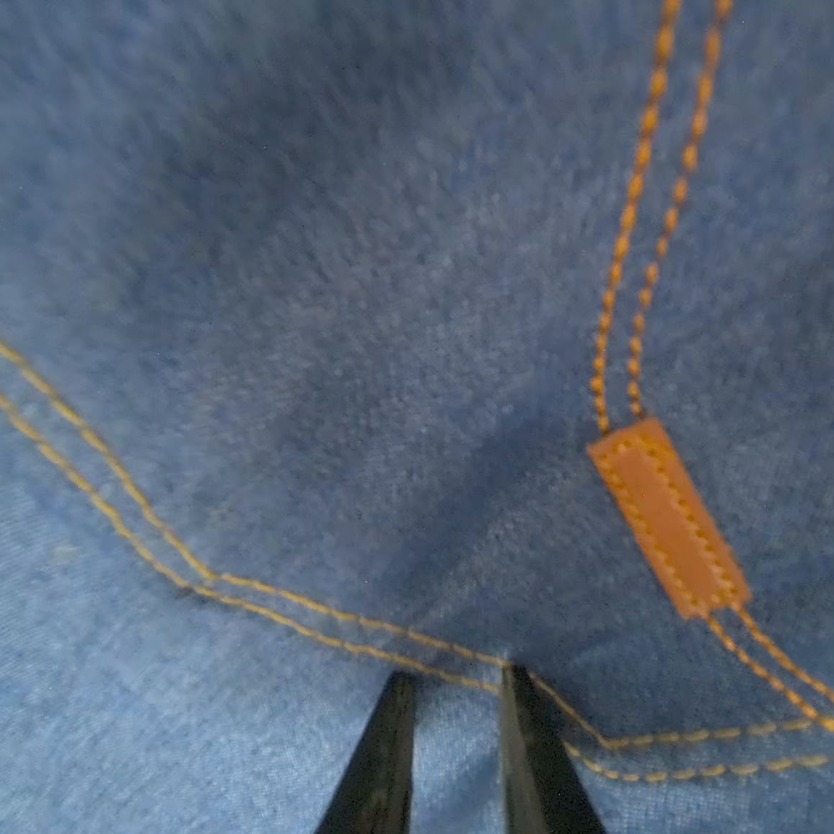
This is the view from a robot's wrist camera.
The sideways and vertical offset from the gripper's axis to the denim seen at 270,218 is 2.5 centimetres to the left and 8.1 centimetres up.
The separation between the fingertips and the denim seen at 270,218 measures 8.5 centimetres.
